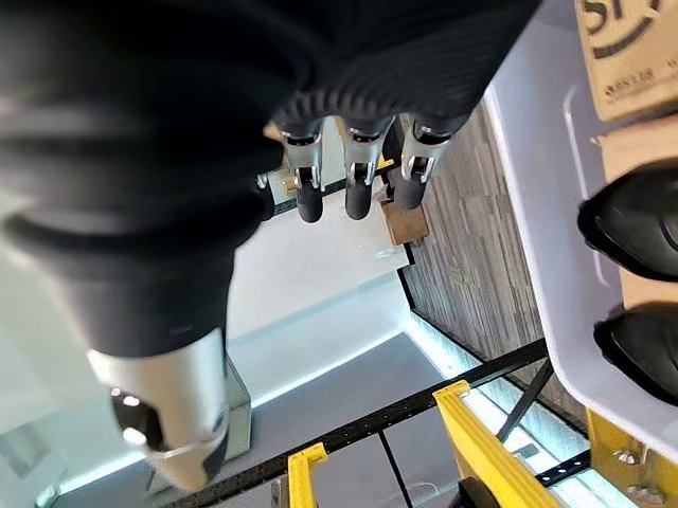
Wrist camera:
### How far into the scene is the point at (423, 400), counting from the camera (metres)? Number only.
0.797

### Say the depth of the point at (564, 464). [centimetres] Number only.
96.4

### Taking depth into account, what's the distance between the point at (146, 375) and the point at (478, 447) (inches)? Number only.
28.0

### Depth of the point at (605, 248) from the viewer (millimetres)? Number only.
380

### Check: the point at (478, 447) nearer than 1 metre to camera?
yes

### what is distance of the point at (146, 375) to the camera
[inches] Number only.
2.6

